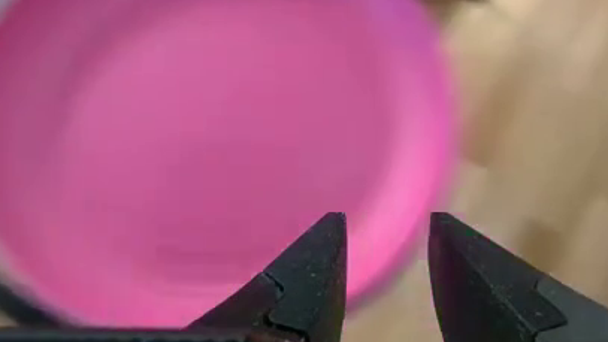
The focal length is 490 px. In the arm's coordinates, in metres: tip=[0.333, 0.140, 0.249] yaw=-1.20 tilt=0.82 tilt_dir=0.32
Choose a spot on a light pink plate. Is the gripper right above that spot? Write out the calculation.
Light pink plate: at (208, 103)
Spot straight below the gripper: (368, 296)
Error right in the image ≈ -0.069 m
Error up in the image ≈ 0.084 m
Image right, in the arm's axes = (cos(yaw), sin(yaw)) = (cos(-1.20), sin(-1.20)) = (0.362, -0.932)
Image up, in the arm's axes = (-sin(yaw), cos(yaw)) = (0.932, 0.362)
Move = error right · image right + error up · image up = -0.069 · (0.362, -0.932) + 0.084 · (0.932, 0.362) = (0.053, 0.095) m
Goal = tip + move = (0.333, 0.140) + (0.053, 0.095) = (0.386, 0.235) m
Length of the move = √(0.053² + 0.095²) = 0.109 m
Lined up (within 0.02 m)? 0.109 ≥ 0.02, so no
